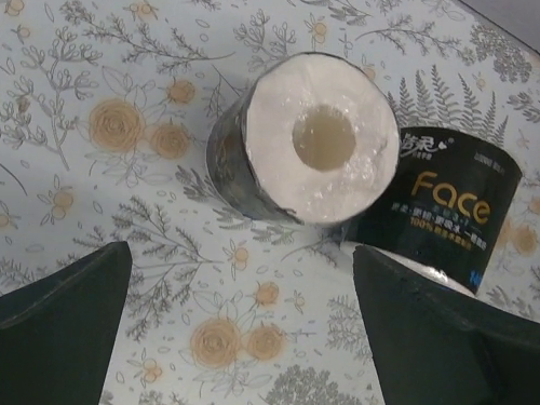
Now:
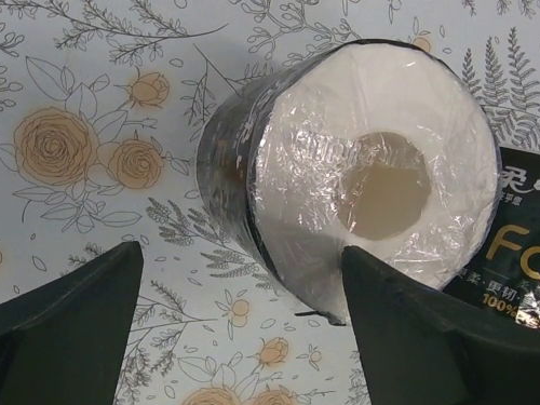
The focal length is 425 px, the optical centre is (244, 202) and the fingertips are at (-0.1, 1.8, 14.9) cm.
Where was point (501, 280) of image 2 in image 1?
[421, 207]
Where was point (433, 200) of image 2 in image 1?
[357, 147]
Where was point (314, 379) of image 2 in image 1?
[299, 321]
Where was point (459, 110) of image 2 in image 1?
[368, 94]
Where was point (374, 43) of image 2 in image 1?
[315, 54]
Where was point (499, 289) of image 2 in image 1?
[420, 213]
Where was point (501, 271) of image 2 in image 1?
[421, 201]
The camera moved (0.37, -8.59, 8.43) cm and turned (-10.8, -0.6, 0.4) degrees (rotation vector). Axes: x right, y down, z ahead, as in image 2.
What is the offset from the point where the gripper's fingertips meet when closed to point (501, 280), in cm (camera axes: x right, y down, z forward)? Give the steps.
Match in image 1: (421, 207)
Lens distortion: small
Without the rotation = (421, 207) rotated by (10.8, 0.6, -0.4) degrees = (429, 125)
Parallax in y = 125 - 280 = -155 px
Pixels from centre = 125 - 202 = -77 px
Depth = (focal length * move down - pixels from centre * move ahead) / parallax = (425 * (-8.59) - (-77) * 8.43) / (-155) = (-3650.75 - (-649.11)) / (-155) = -3001.64 / (-155) = 19.4 cm
Right of the camera ≈ 11.9 cm
Down from the camera ≈ 3.6 cm
From the fingertips = (right, down, depth) - fingertips = (11.9, 3.6, 19.4) - (-0.1, 1.8, 14.9) = (12.0, 1.8, 4.5) cm
Would the fingertips close on that exact spot? no
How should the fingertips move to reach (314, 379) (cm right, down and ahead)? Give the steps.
Match in image 1: (299, 321)
Lens distortion: small
Without the rotation = (299, 321) rotated by (10.8, 0.6, -0.4) degrees = (302, 238)
Parallax in y = 238 - 379 = -141 px
Pixels from centre = 238 - 202 = 36 px
Depth = (focal length * move down - pixels from centre * move ahead) / parallax = (425 * (-8.59) - 36 * 8.43) / (-141) = (-3650.75 - 303.48) / (-141) = -3954.23 / (-141) = 28.0 cm
Right of the camera = (x - centre x) * depth / focal length = (314 - 244) * 28.0 / 425 = 4.6 cm
Down from the camera = (y - centre y) * depth / focal length = (379 - 202) * 28.0 / 425 = 11.7 cm
From the fingertips = (right, down, depth) - fingertips = (4.6, 11.7, 28.0) - (-0.1, 1.8, 14.9) = (4.7, 9.9, 13.1) cm
Would the fingertips close on that exact spot? no
